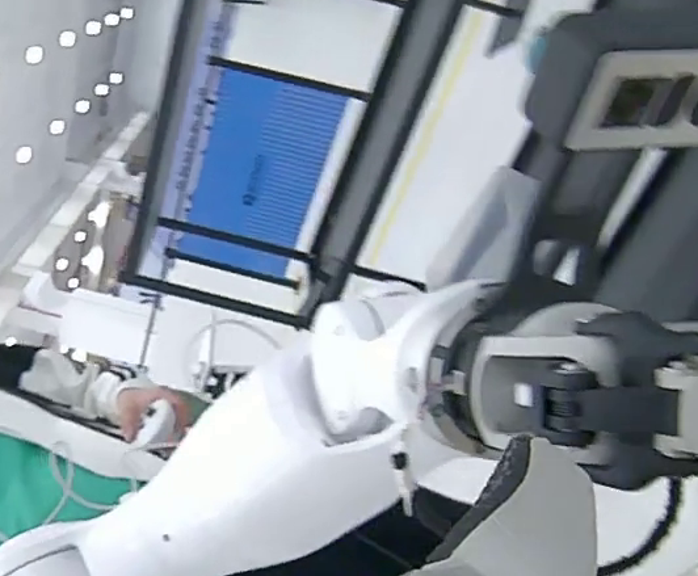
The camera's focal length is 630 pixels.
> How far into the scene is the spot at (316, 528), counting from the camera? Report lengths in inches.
It's about 13.9 inches away.
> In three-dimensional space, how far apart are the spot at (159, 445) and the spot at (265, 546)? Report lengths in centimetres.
Just about 43.4 centimetres.
